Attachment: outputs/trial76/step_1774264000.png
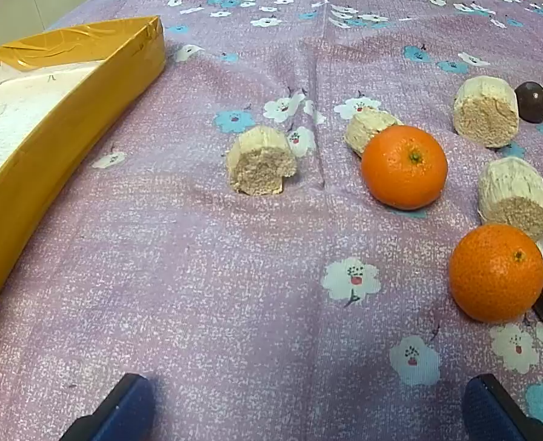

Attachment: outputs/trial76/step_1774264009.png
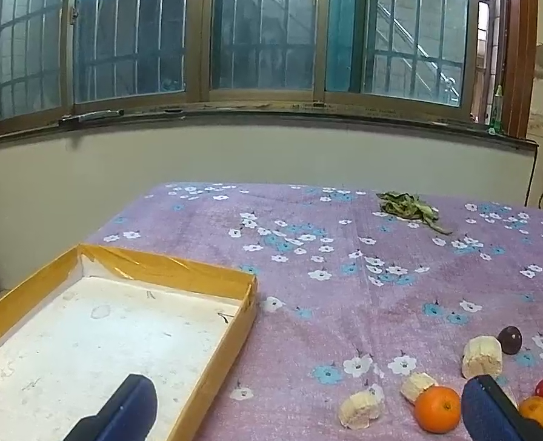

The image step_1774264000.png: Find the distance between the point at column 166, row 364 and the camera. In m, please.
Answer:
Approximately 0.114 metres
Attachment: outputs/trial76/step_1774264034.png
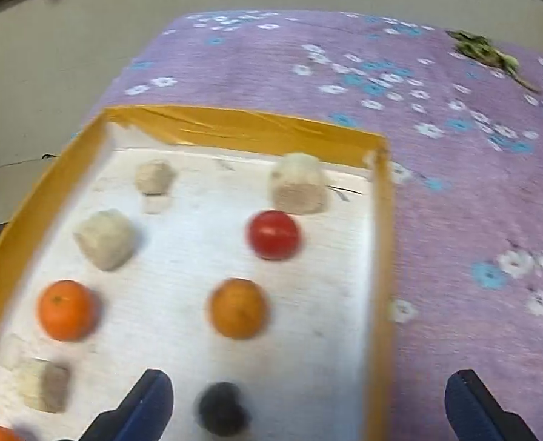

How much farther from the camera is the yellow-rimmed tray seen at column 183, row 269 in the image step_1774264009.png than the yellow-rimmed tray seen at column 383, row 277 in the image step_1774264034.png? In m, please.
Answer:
0.195 metres
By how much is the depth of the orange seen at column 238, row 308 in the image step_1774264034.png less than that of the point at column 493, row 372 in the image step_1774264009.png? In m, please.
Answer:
0.068 metres
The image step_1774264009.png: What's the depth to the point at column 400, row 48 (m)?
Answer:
Approximately 1.383 metres
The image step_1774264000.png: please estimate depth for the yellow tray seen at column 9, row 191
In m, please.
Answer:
Approximately 0.139 metres
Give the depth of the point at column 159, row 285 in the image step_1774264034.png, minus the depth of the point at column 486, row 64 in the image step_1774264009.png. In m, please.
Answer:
-1.104 metres
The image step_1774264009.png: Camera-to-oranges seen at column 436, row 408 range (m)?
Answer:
Approximately 0.213 metres
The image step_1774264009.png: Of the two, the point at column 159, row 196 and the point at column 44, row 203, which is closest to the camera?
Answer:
The point at column 159, row 196
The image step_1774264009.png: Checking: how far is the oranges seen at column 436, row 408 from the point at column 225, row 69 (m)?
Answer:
Approximately 1.485 metres
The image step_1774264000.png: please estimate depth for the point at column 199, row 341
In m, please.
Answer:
Approximately 0.119 metres
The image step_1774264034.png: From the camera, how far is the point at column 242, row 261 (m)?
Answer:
Approximately 0.229 metres
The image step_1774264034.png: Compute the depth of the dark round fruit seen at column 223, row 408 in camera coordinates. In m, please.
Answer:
Approximately 0.153 metres
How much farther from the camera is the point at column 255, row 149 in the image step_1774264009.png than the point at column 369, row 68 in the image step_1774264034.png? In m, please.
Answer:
0.950 metres
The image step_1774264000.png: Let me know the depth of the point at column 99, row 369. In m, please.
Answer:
Approximately 0.114 metres
